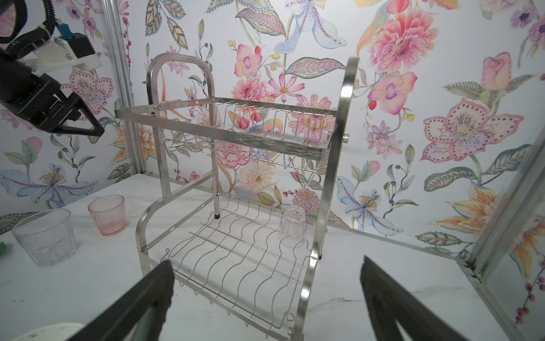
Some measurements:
Before grasping the dish rack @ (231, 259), should you move the gripper right?
A: No
B: Yes
A
What distance along the pointing axis separates the jaws from the dish rack?
A: 0.25 m
B: 0.47 m
C: 1.71 m
D: 0.90 m
A
